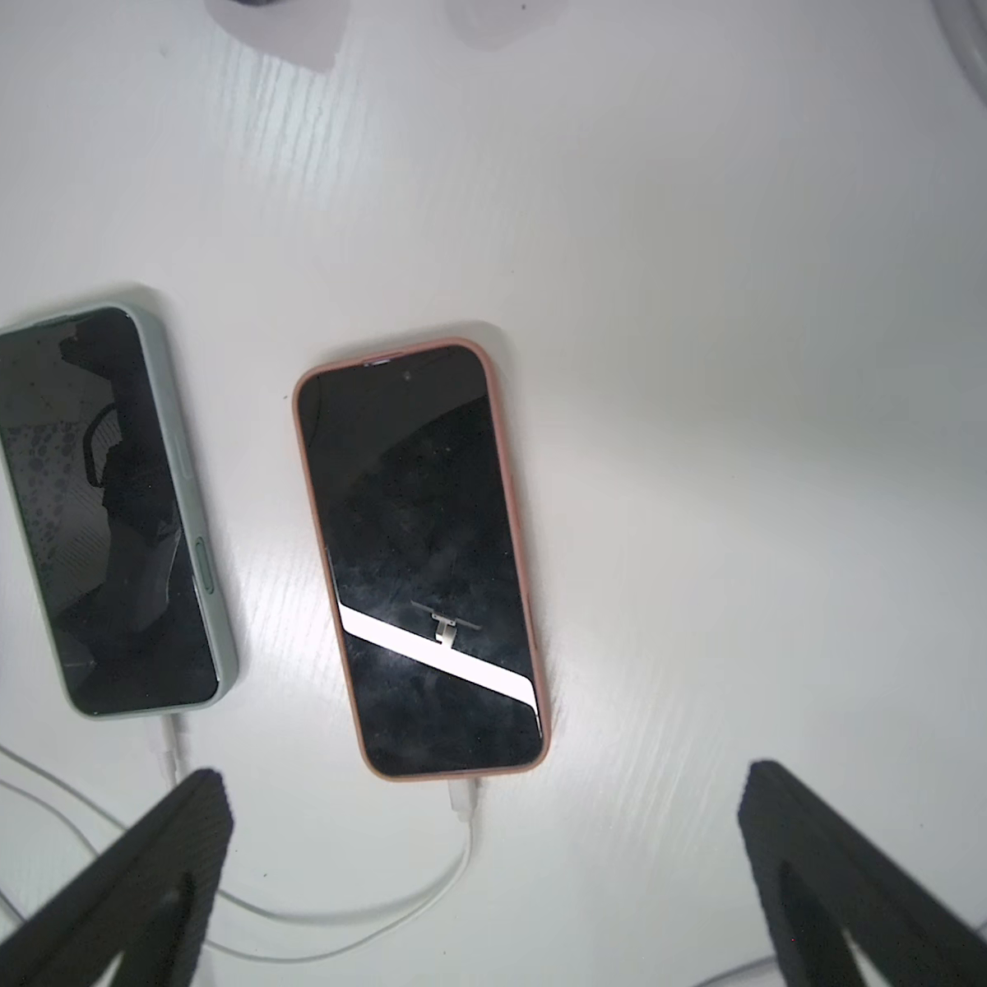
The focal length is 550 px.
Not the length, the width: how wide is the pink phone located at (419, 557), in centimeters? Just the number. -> 7.4
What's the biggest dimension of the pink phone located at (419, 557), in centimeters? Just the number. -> 15.1
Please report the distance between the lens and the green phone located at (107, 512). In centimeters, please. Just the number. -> 21.6
